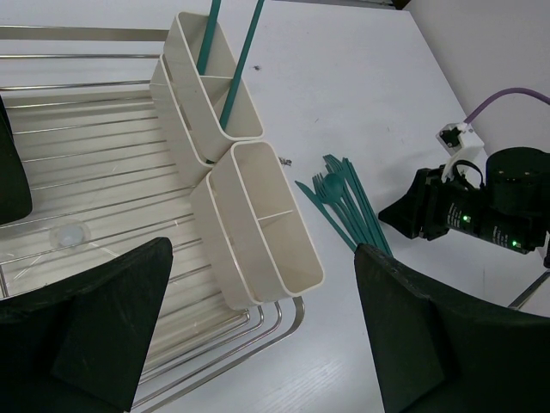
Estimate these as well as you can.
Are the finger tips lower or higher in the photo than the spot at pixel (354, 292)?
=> higher
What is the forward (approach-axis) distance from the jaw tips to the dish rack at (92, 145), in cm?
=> 21.2
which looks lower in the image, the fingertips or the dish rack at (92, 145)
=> the fingertips
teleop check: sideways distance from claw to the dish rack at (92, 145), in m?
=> 0.202 left
